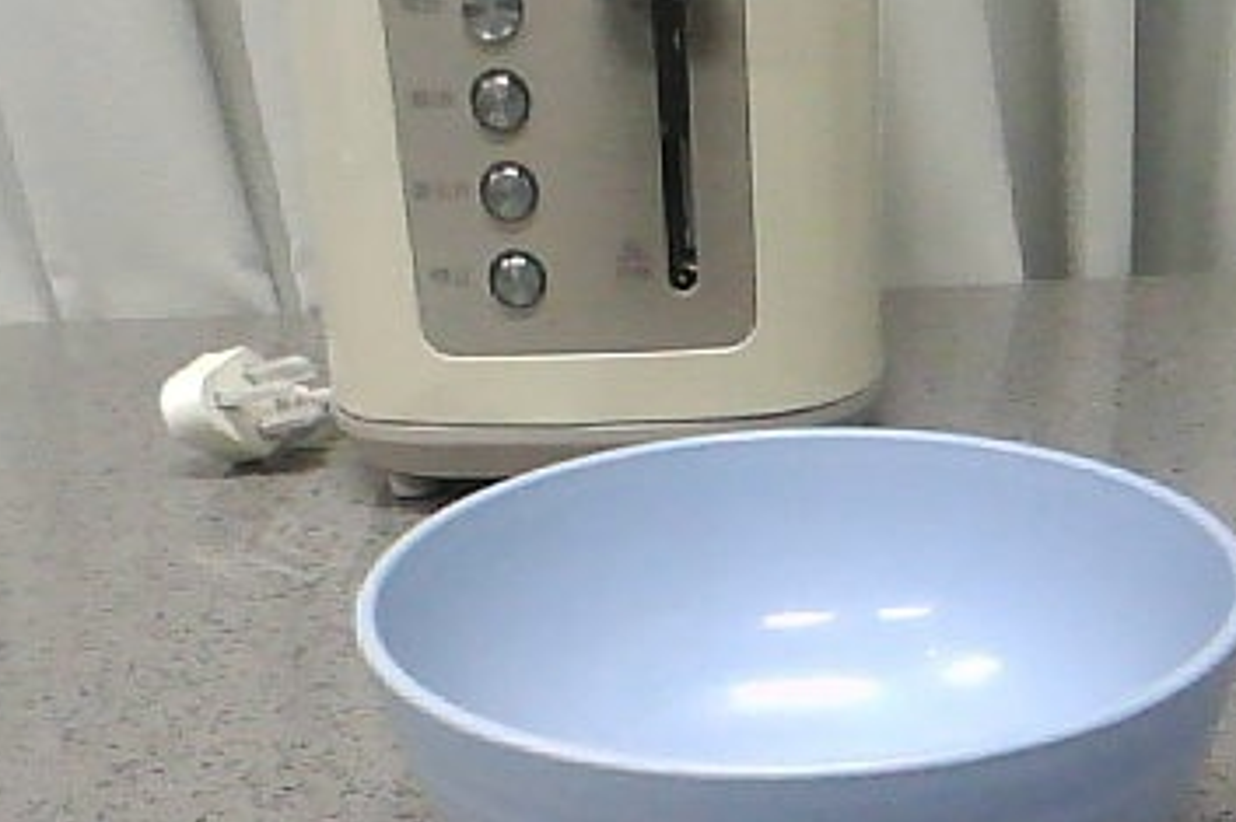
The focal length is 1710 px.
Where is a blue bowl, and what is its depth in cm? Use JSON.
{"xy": [807, 687], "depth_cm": 32.0}
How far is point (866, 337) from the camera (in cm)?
44.9
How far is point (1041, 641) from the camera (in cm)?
30.5
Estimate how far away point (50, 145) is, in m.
0.655
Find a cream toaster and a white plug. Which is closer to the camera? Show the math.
Cream toaster: at (596, 145), depth ~ 40.3 cm
White plug: at (243, 407), depth ~ 48.6 cm
Compare the depths: 40.3 < 48.6
Closer: cream toaster
